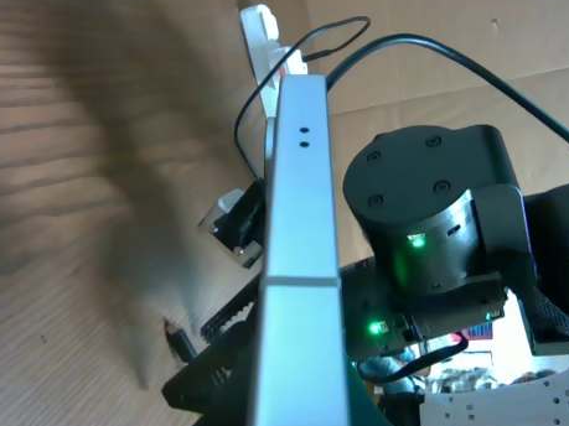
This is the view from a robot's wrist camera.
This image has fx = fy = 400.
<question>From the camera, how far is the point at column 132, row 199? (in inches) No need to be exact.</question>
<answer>Around 11 inches.</answer>
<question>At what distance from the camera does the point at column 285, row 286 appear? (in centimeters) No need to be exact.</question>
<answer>It's about 8 centimeters away.</answer>
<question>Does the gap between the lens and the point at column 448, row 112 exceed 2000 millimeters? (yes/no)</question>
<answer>No</answer>
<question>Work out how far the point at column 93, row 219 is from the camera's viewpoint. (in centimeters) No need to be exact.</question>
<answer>I'd estimate 24 centimeters.</answer>
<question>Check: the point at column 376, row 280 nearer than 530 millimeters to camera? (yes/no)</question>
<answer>Yes</answer>
